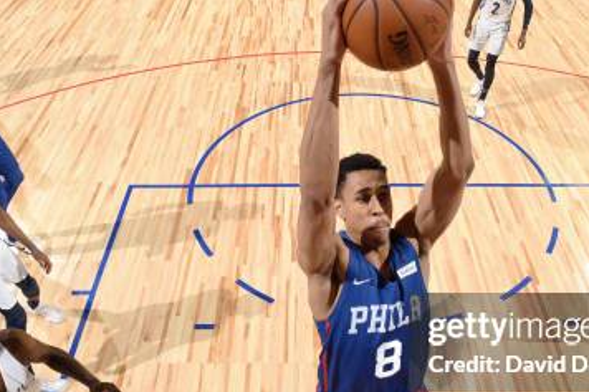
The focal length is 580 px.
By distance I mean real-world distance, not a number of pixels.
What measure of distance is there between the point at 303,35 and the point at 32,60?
389 centimetres

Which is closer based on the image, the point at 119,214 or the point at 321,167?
the point at 321,167

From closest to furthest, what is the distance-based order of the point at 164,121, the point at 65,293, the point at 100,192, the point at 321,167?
the point at 321,167 < the point at 65,293 < the point at 100,192 < the point at 164,121

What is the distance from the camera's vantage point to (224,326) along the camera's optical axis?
442cm

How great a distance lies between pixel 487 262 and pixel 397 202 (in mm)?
1043

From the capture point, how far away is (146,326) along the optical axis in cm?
444

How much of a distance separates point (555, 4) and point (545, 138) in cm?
467

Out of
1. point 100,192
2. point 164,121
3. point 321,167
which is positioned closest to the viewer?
point 321,167

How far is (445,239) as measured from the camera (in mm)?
5170

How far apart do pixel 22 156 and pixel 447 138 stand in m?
5.49

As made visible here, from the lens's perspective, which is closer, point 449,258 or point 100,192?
point 449,258

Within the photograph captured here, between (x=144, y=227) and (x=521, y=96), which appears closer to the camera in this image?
(x=144, y=227)

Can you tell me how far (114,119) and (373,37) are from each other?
18.2ft

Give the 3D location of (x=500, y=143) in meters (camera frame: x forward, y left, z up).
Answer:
(6.44, -2.29, 0.58)

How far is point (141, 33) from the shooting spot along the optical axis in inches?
362

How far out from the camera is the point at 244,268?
16.2 feet

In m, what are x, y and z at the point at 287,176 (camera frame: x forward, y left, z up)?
(6.01, 0.07, 0.20)

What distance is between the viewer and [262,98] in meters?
7.39

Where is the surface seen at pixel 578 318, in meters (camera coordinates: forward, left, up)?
(4.42, -2.21, -0.95)

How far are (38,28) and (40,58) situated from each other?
1225mm

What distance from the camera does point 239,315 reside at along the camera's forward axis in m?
4.51

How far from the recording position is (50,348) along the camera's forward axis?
3.06 metres

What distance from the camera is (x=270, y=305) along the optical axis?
180 inches
